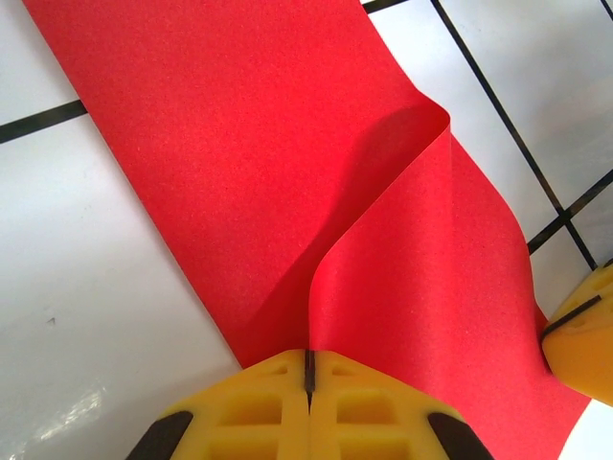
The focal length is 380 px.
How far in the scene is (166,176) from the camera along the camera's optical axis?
9.4 cm

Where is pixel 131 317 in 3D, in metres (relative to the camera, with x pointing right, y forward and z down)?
(-0.040, 0.086, 0.020)

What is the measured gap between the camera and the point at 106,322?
0.085 meters

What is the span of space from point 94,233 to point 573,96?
185 millimetres

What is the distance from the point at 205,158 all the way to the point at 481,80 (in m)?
0.108

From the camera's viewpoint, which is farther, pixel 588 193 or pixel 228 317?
pixel 588 193

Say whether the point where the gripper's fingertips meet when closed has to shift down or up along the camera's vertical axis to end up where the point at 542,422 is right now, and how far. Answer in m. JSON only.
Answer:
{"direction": "down", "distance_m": 0.024}

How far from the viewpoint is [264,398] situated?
0.070 meters

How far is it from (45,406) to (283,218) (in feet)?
0.219

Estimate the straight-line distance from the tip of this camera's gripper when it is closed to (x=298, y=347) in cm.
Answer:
0.6

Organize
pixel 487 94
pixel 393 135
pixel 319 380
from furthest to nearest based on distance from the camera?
pixel 487 94
pixel 393 135
pixel 319 380

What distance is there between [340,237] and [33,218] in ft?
0.242

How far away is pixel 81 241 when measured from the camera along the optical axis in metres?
0.086

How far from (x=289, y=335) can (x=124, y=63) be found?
0.081 metres

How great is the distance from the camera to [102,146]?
92 millimetres

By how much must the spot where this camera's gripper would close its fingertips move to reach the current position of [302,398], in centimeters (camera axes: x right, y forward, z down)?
(-0.2, -2.6, -0.4)

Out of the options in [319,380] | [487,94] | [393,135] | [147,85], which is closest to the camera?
[319,380]

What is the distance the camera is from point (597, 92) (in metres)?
0.163

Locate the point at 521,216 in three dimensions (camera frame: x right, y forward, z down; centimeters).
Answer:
(7.7, 13.4, -0.6)

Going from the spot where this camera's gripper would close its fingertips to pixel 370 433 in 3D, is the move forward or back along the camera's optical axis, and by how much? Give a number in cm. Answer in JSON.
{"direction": "back", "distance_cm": 3.6}

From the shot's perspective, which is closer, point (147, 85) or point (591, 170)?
point (147, 85)

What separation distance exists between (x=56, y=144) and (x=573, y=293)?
0.545 feet

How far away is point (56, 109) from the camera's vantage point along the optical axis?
9.0 centimetres

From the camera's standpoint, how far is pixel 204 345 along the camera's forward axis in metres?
0.091

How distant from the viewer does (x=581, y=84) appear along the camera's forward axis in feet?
0.528

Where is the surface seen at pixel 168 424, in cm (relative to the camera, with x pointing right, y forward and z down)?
(-2.2, 6.0, 3.1)
